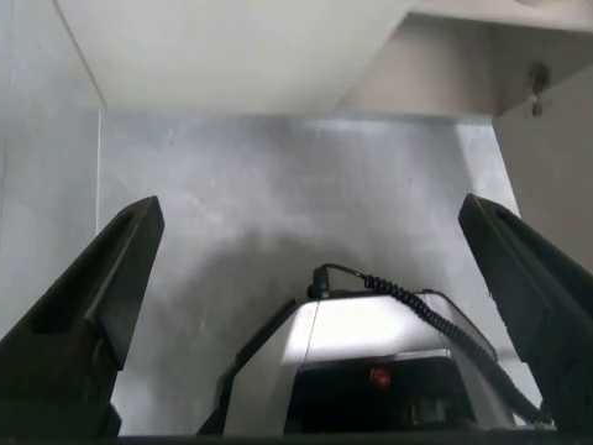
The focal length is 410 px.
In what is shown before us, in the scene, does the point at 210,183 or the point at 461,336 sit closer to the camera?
the point at 461,336

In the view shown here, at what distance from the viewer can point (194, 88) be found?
59.6 cm

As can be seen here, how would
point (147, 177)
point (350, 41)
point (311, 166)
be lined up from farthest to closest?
point (311, 166) > point (147, 177) > point (350, 41)

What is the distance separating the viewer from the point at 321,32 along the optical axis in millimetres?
498

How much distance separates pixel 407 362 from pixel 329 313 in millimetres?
141

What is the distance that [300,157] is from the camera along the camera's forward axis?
2.794ft

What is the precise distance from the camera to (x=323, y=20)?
18.64 inches

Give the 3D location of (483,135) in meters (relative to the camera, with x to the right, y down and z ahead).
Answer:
(0.451, -0.211, 0.991)

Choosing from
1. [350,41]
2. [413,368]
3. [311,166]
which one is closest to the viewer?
[350,41]

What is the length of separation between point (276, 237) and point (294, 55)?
375mm

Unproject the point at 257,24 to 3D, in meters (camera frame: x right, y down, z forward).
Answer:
(-0.046, -0.229, 0.467)

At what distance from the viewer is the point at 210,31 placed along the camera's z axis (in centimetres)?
46.9

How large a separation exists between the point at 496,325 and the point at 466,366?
0.348 m

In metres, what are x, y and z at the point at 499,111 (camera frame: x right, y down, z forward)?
(0.412, -0.225, 0.834)

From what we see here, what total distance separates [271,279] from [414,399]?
338mm

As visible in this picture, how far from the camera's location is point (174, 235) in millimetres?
757

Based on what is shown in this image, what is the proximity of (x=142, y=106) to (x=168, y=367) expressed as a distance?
45.7cm

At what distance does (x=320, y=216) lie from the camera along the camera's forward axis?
2.777 feet

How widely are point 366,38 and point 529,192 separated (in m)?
0.495

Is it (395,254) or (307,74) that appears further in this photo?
(395,254)

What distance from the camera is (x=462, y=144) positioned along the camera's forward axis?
0.967 m

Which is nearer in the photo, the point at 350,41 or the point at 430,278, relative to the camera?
the point at 350,41

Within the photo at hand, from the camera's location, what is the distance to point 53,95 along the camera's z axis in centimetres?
50.1
